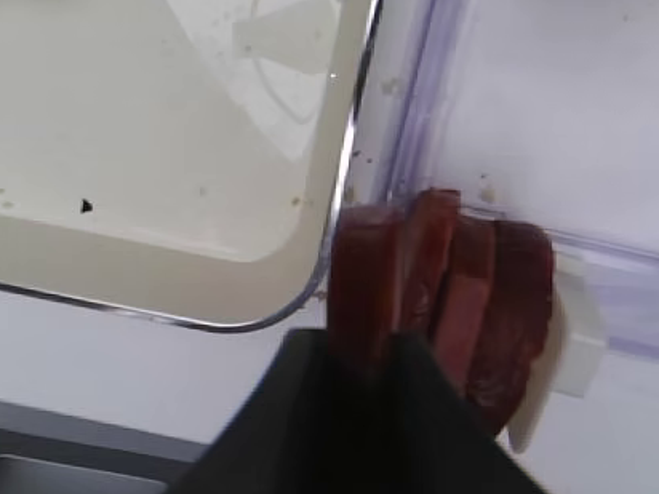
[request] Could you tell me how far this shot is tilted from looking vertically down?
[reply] Approximately 26°.
